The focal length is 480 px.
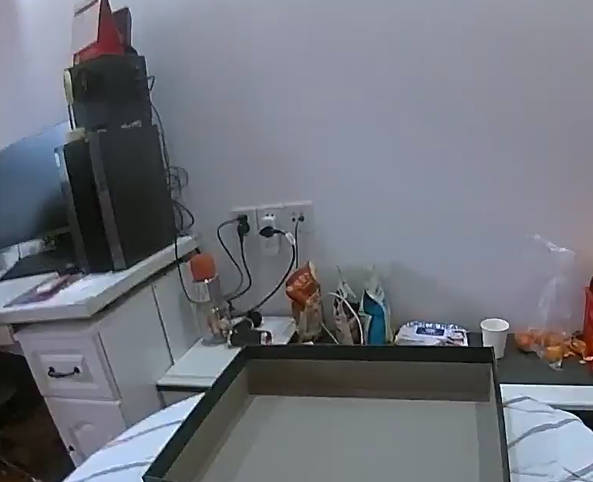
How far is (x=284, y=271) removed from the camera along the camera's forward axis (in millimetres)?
1395

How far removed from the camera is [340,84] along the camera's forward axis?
4.049 feet

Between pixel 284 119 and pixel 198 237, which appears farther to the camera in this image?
pixel 198 237

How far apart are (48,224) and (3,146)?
529 mm

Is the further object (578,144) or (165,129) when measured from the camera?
(165,129)

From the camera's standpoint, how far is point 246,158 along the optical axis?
53.88 inches

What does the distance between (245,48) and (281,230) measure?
548 mm

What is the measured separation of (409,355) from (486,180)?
2.728ft

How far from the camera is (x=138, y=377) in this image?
3.678ft

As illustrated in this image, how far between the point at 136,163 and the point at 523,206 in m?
1.028

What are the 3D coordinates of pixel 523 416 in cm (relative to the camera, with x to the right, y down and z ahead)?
(22.6, 16.5, 40.9)

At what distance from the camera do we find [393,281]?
1.312 m

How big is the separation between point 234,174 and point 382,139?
440mm

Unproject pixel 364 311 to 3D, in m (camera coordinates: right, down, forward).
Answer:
(0.173, 0.178, 1.196)

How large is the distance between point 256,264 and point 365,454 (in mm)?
1048

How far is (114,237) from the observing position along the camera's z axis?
1166 millimetres

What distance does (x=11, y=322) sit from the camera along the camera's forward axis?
1.075 metres

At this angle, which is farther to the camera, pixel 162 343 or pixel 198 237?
pixel 198 237

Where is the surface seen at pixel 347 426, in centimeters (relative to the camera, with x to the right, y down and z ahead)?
(5.0, 18.3, 44.2)

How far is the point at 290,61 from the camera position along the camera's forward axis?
1.258 m

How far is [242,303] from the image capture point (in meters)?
1.470
